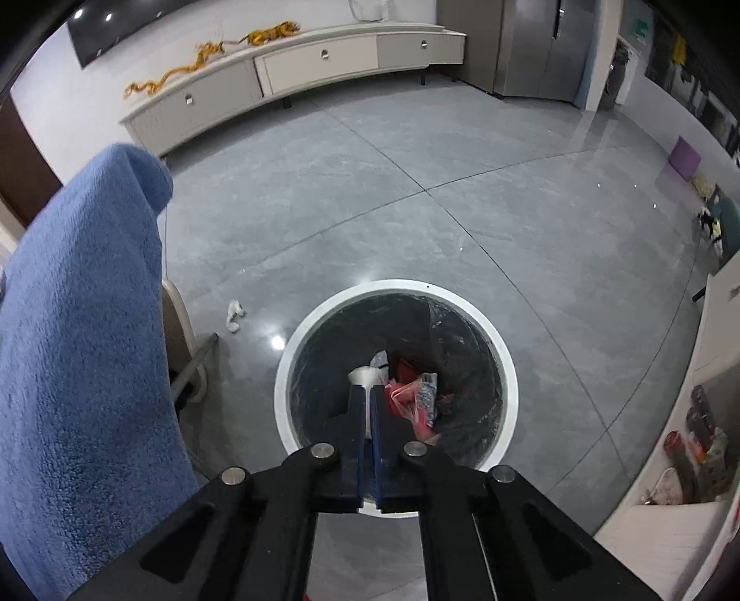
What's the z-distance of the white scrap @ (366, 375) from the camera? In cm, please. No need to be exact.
40
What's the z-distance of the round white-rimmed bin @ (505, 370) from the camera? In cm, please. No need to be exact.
26
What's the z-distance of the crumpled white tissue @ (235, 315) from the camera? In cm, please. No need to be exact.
60
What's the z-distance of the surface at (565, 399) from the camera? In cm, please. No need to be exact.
47
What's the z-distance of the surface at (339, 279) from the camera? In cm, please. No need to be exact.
62
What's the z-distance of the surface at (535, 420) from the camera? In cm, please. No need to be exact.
46
